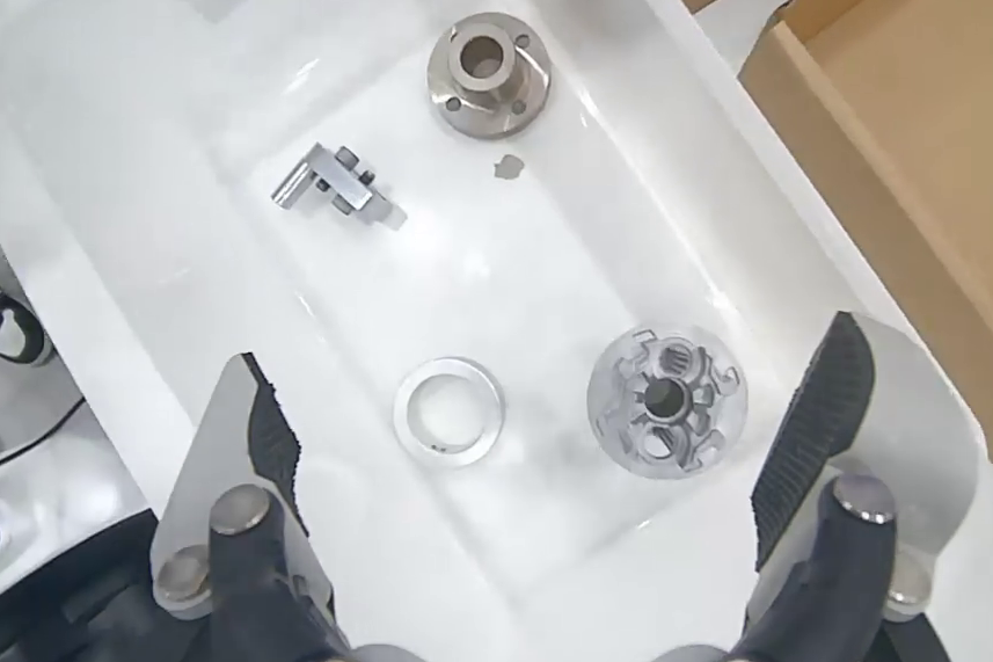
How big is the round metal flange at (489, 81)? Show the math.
True span ~ 5.6 cm
Opposite edges: (489, 13), (489, 138)
Span in the image = 138 - 13 = 125 px
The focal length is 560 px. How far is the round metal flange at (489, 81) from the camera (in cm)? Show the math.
Distance = focal length * true span / span in the image = 560 * 5.6 / 125 = 25.1 cm
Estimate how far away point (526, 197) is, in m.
0.262
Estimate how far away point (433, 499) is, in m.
0.262
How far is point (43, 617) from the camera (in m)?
0.492
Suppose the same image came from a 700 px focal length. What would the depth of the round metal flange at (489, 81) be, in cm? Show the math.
Distance = focal length * true span / span in the image = 700 * 5.6 / 125 = 31.4 cm
